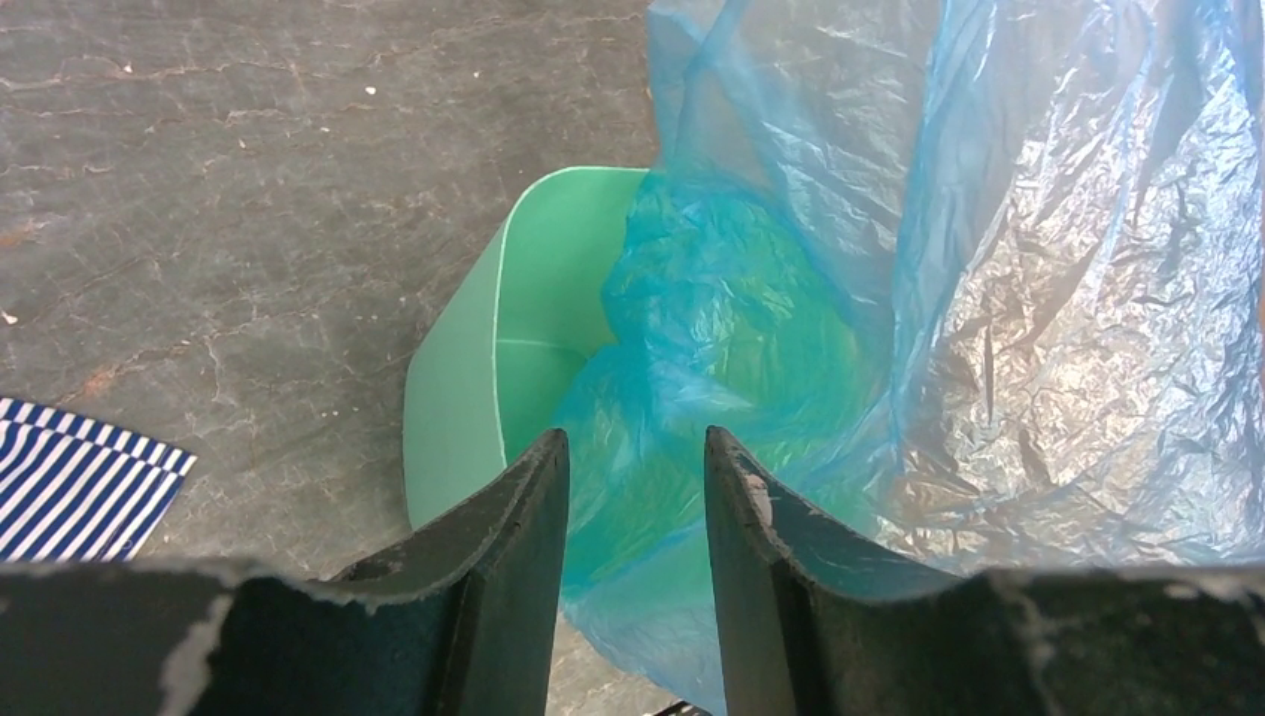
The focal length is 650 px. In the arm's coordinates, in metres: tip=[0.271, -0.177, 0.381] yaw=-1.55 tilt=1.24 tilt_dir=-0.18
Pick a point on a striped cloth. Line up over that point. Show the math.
Striped cloth: at (90, 476)
Spot straight below the gripper: (373, 524)
Gap right in the picture ≈ -0.162 m
Gap up in the picture ≈ 0.023 m
Picture right, in the arm's axes = (cos(yaw), sin(yaw)) = (cos(-1.55), sin(-1.55)) = (0.021, -1.000)
Picture up, in the arm's axes = (-sin(yaw), cos(yaw)) = (1.000, 0.021)
Move = gap right · picture right + gap up · picture up = -0.162 · (0.021, -1.000) + 0.023 · (1.000, 0.021) = (0.020, 0.162) m
New position = tip + move = (0.271, -0.177) + (0.020, 0.162) = (0.291, -0.015) m
Length of the move = √(0.020² + 0.162²) = 0.163 m
Lined up before the move (within 0.02 m)? 0.163 ≥ 0.02, so no
